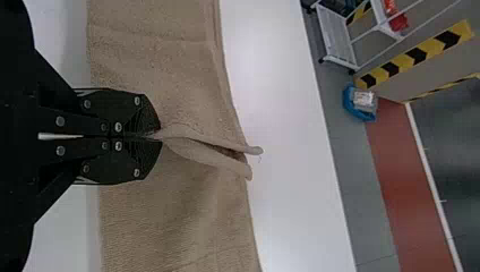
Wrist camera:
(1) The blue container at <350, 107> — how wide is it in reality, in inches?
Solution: 10.4
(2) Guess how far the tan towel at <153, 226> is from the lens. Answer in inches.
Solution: 9.8
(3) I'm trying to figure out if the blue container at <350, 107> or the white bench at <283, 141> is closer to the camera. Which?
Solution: white bench
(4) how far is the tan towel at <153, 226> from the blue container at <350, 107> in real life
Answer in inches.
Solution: 75.3
